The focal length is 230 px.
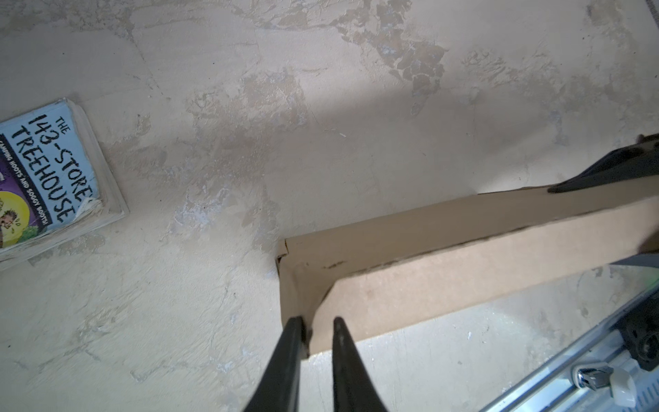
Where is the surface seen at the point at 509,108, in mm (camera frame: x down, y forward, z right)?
(-129, 353, 297)

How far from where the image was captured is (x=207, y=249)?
10.50 inches

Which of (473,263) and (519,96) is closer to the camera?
(473,263)

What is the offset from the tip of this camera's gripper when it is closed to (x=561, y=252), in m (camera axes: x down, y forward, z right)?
(-0.019, 0.051, 0.155)

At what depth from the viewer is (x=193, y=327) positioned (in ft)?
0.84

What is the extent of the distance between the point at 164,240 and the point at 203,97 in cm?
16.7

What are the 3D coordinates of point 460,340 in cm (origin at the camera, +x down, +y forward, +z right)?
(17.3, 30.1, 18.9)

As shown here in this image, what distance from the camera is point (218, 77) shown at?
0.954 ft

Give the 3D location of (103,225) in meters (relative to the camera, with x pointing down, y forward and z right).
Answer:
(0.027, 0.248, -0.229)

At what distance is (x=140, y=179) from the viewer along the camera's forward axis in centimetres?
26.4

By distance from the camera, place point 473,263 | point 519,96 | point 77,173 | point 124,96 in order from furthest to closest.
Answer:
point 519,96
point 124,96
point 77,173
point 473,263

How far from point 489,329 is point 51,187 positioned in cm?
53.0

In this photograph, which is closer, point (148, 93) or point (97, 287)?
point (97, 287)

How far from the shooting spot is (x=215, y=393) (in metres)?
0.25

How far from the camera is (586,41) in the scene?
39.2 cm

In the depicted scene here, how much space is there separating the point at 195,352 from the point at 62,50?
1.177 feet

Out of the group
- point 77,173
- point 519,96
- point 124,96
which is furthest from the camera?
point 519,96

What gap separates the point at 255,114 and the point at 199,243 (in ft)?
0.53

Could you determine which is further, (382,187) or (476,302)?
(382,187)

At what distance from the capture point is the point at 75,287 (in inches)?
9.60

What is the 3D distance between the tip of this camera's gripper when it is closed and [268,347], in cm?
21.0

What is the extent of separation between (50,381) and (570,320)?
0.64 meters

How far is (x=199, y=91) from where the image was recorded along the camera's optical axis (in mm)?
285

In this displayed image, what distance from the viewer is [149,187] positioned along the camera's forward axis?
26.5 cm

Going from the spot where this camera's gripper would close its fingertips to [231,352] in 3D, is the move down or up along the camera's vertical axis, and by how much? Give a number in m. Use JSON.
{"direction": "down", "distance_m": 0.110}

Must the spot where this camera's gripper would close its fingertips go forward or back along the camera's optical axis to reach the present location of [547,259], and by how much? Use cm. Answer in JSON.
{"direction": "forward", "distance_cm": 4.9}

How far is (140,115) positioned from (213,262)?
0.18 m
